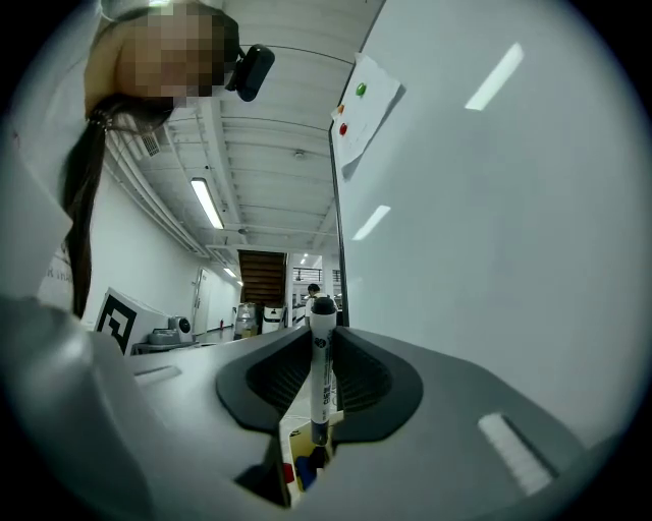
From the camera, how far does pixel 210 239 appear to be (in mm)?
3222

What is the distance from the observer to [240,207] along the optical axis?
2.443 meters

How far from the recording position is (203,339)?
3.549 meters

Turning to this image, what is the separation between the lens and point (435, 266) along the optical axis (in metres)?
0.102

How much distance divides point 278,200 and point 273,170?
63.0cm

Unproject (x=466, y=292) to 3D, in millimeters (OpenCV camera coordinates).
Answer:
(89, 23, 77)

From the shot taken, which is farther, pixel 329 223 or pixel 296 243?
pixel 296 243

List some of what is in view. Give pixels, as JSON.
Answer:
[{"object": "marker", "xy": [320, 383]}, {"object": "cream box", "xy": [300, 447]}]

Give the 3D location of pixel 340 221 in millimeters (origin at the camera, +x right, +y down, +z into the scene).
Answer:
(28, -72, 302)

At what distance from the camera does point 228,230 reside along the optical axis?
301.7 centimetres

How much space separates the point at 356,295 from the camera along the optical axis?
226mm

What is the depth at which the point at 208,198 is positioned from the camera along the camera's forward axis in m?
1.663

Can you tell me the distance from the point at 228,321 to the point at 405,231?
613.6cm

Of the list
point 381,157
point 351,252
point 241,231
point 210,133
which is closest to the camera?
point 381,157

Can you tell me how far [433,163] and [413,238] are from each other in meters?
0.067

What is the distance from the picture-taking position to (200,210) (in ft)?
7.631

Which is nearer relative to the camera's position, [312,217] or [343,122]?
[343,122]

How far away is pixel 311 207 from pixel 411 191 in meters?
2.632
